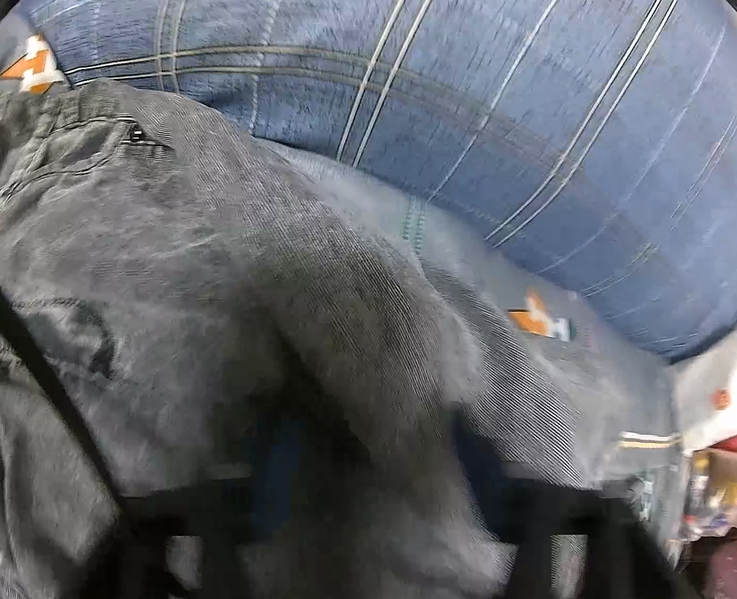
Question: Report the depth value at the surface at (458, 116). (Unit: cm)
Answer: 19.0

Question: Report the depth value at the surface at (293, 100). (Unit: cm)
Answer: 18.7

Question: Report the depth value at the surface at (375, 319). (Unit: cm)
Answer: 11.0

